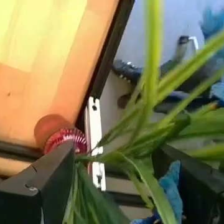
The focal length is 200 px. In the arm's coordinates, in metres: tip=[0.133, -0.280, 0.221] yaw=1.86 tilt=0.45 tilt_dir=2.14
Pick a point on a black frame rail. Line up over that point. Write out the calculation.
Black frame rail: pixel (103, 69)
Where the gripper would land: (32, 96)
Gap right in the image ≈ 0.115 m
Gap up in the image ≈ 0.041 m
Image right, in the arm's axes = (cos(yaw), sin(yaw)) = (cos(1.86), sin(1.86)) = (-0.285, 0.958)
Image up, in the arm's axes = (-sin(yaw), cos(yaw)) = (-0.958, -0.285)
Move = gap right × image right + gap up × image up = 0.115 × (-0.285, 0.958) + 0.041 × (-0.958, -0.285) = (-0.072, 0.098) m
New position = tip + move = (0.133, -0.280) + (-0.072, 0.098) = (0.061, -0.182) m
Distance to move = √((-0.072)² + 0.098²) = 0.122 m
Lined up before the move (within 0.02 m)? 0.122 ≥ 0.02, so no
